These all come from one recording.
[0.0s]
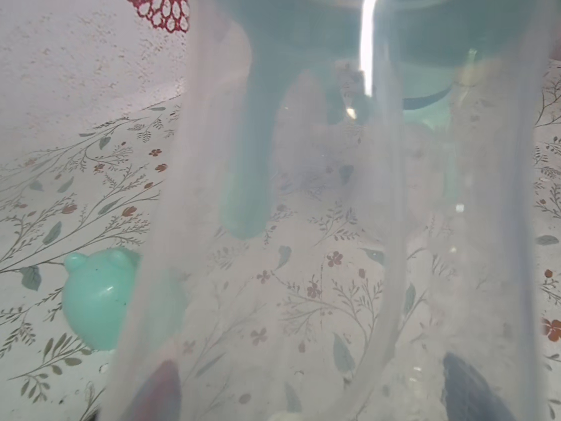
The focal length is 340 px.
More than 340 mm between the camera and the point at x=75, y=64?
Yes.
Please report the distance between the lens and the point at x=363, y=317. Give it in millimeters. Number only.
267
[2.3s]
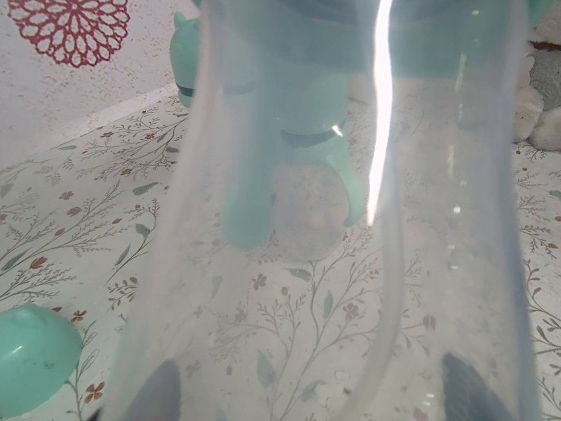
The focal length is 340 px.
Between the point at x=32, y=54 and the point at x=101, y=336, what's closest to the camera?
point at x=101, y=336
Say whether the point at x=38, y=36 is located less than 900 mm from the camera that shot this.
Yes.
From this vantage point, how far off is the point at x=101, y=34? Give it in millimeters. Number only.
569
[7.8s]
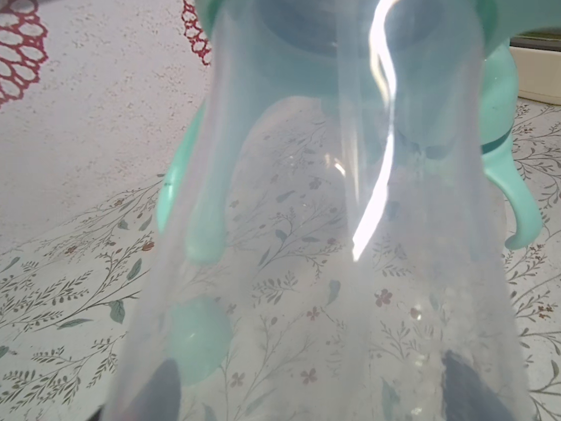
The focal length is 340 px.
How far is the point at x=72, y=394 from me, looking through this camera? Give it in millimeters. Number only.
334
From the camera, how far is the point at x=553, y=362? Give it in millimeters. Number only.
219
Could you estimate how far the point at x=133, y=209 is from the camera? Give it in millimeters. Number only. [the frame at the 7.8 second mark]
533
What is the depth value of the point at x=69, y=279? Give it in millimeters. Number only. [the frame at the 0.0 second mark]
273
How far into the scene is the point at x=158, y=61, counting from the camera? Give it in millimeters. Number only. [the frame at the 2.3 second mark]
650
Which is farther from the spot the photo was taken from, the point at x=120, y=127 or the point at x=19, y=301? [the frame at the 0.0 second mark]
point at x=120, y=127
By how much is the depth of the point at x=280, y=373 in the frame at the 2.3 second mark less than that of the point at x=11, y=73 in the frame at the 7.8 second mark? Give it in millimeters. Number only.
212
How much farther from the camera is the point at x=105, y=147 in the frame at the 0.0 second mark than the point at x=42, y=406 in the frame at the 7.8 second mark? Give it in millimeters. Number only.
155
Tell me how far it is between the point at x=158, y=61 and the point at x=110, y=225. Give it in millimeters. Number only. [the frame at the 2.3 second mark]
367
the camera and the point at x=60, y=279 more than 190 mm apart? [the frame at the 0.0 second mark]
Yes.
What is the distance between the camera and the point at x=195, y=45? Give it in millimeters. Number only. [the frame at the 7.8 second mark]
554
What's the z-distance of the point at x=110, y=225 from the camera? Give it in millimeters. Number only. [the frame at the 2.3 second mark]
417
